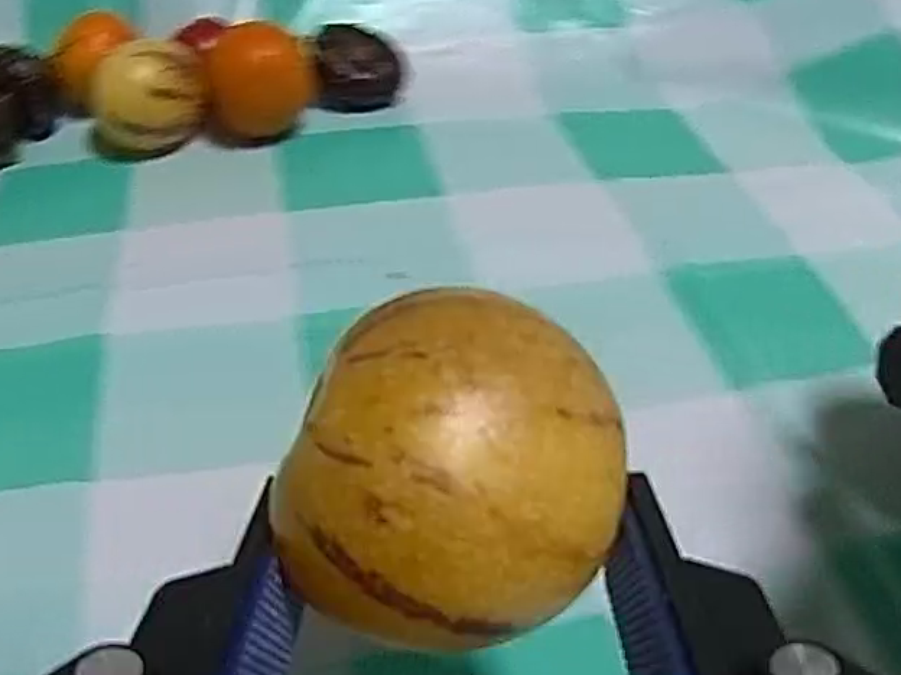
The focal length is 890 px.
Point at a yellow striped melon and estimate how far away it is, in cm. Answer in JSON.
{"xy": [449, 466], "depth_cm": 9.7}
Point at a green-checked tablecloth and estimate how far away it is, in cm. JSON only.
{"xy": [607, 144], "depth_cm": 35.1}
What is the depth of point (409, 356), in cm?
10.5
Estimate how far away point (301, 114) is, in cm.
36.2
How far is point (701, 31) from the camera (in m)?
0.402
